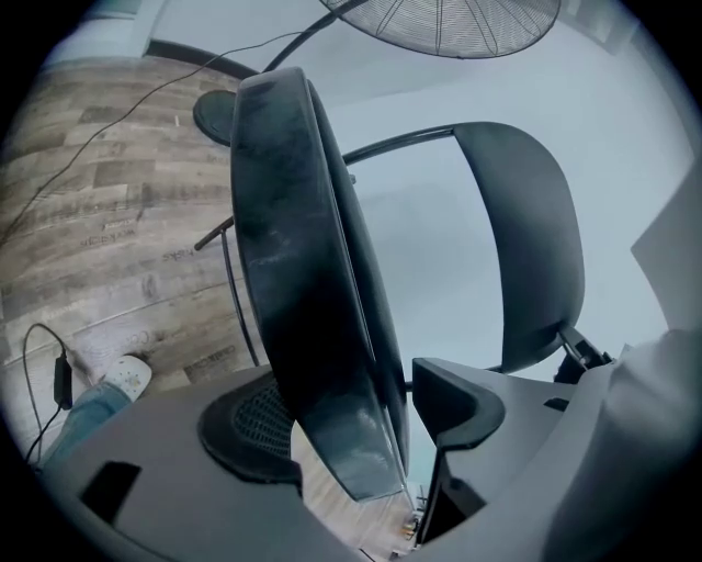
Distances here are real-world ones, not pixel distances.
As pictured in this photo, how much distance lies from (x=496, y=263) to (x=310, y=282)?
651 mm

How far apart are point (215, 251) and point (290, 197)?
64.7cm

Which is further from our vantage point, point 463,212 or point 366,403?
point 463,212

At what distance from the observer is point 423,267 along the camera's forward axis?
555mm

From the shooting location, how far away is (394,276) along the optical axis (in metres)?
0.584

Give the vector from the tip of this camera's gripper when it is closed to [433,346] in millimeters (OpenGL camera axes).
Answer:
(304, -206, -491)

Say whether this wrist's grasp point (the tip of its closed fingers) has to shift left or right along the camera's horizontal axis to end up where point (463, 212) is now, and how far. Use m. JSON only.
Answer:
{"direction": "right", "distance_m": 0.362}

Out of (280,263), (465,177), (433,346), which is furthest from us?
(433,346)

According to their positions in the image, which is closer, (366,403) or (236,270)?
(366,403)

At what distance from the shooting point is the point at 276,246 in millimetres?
60

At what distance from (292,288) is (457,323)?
665 millimetres

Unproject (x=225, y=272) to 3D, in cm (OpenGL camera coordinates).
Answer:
(-47.2, 3.0, -51.4)

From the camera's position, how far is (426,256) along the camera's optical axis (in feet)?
1.797

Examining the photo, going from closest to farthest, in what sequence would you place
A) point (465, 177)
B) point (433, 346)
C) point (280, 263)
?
point (280, 263)
point (465, 177)
point (433, 346)

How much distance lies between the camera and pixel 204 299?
442 mm

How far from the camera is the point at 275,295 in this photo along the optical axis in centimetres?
6.1

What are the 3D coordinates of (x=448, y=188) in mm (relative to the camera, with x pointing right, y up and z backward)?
(321, 323, -490)

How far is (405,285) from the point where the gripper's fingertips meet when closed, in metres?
0.503

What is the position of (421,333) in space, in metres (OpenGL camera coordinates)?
(0.257, -0.202, -0.604)

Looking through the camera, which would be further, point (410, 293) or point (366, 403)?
point (410, 293)

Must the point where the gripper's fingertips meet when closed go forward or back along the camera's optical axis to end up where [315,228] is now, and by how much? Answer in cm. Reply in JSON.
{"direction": "back", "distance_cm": 4.9}

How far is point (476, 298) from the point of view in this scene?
525 mm

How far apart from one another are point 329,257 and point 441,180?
0.635 metres

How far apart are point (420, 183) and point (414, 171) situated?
54 millimetres

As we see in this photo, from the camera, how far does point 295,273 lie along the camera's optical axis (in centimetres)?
6.1

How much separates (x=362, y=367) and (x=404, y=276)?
0.540 meters

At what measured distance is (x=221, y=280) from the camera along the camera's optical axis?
49.8cm
